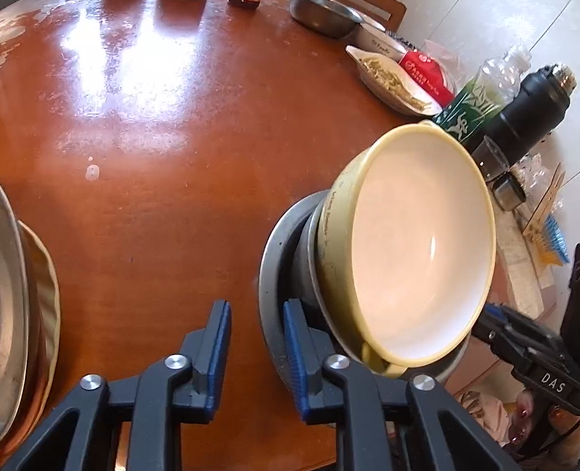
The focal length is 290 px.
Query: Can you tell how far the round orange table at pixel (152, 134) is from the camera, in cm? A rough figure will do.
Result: roughly 18 cm
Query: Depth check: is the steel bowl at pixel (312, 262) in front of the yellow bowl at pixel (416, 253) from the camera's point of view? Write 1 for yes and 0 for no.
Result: 1
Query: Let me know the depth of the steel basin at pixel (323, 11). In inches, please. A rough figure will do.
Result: roughly 16 in
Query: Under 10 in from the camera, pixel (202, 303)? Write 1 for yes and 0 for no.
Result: 1
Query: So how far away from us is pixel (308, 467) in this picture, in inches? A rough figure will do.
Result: roughly 5 in
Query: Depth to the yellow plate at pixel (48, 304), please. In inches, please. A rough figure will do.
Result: roughly 4 in
